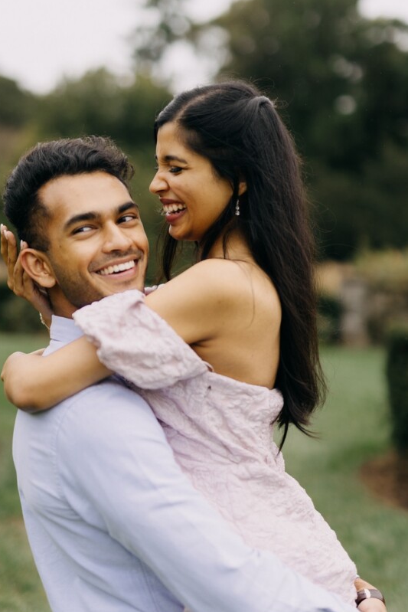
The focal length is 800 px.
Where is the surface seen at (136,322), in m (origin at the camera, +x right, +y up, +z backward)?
(-0.14, -0.03, -1.62)

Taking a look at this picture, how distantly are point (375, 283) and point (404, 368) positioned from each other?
38.2 feet

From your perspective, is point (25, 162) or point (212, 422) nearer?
point (212, 422)

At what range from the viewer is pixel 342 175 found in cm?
2980

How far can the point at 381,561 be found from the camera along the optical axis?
220 inches

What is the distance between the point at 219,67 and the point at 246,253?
33432 millimetres

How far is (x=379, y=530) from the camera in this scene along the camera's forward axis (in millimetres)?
6144

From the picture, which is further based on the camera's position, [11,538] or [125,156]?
[11,538]

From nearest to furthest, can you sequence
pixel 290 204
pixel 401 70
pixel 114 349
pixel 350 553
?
pixel 114 349 < pixel 290 204 < pixel 350 553 < pixel 401 70

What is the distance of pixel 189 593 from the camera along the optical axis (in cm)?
145

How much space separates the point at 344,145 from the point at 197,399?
1177 inches

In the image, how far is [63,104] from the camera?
26.8 metres

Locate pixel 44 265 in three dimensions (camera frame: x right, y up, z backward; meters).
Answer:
(-0.40, 0.10, -1.99)

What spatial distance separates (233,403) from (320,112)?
30.7 metres

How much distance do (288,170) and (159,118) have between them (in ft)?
1.54

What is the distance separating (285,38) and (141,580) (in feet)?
105

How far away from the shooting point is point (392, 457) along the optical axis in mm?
7949

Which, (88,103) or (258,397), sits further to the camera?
(88,103)

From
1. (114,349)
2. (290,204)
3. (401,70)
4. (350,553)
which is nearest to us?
(114,349)

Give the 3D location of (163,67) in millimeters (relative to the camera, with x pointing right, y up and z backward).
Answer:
(-1993, 11697, -38941)

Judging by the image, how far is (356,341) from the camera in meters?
18.2

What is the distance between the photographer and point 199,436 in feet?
5.62

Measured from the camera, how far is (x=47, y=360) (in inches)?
67.1
